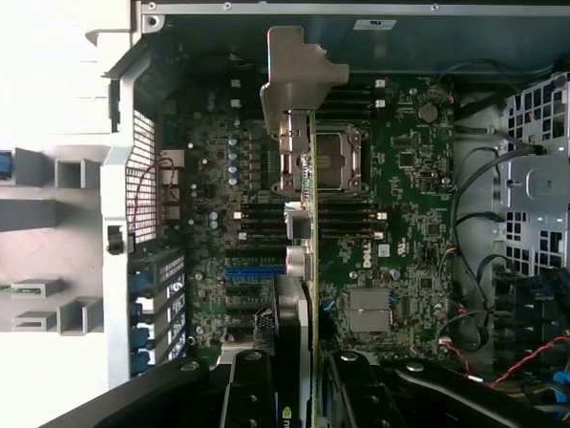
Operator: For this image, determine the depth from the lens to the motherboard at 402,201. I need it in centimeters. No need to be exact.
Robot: The depth is 40 centimeters.
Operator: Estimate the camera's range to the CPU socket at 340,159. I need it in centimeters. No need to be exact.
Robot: 40 centimeters from the camera.
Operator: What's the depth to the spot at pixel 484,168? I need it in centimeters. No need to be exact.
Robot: Its depth is about 35 centimeters.
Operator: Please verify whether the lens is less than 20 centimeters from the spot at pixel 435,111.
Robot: Nope
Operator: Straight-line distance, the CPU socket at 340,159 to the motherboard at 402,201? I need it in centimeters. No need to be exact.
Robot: Approximately 8 centimeters.
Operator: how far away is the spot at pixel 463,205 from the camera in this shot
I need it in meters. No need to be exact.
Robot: The camera is 0.42 meters from the spot at pixel 463,205.
